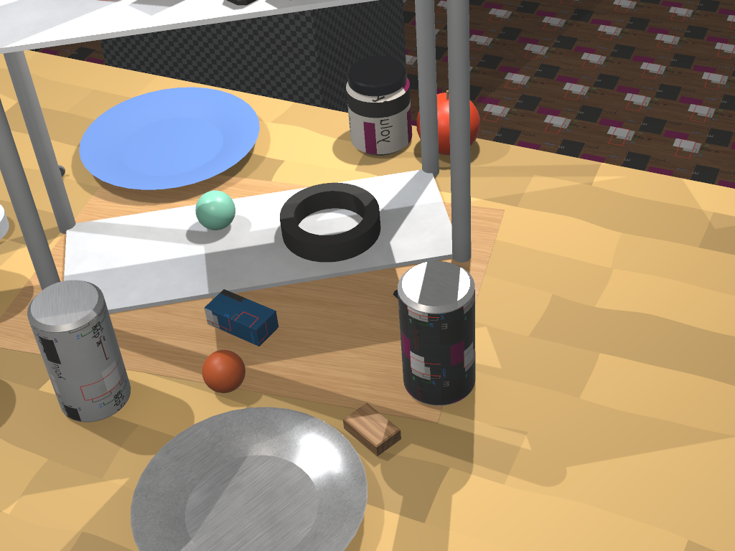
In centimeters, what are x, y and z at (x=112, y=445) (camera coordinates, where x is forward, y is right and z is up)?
(100.4, -22.8, -15.2)

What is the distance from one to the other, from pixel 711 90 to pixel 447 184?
199.9cm

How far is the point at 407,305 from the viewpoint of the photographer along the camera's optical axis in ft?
3.094

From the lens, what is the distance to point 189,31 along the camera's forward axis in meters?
2.524

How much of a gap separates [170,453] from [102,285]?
260mm

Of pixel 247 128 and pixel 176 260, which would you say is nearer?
pixel 176 260

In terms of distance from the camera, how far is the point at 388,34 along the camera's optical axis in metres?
2.748

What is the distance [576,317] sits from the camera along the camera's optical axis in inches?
42.82

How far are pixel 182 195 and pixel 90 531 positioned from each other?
0.461 m

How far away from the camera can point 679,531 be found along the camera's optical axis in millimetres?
896

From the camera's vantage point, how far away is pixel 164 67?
262.8 centimetres

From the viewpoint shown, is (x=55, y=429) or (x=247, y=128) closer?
(x=55, y=429)

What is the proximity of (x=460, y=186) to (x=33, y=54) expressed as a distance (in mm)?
748

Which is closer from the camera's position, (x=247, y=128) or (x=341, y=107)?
(x=247, y=128)

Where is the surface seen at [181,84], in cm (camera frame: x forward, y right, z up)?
(146.4, -24.3, 24.9)

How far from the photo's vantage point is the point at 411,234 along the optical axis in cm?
119.1

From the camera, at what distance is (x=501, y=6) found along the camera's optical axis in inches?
136.19
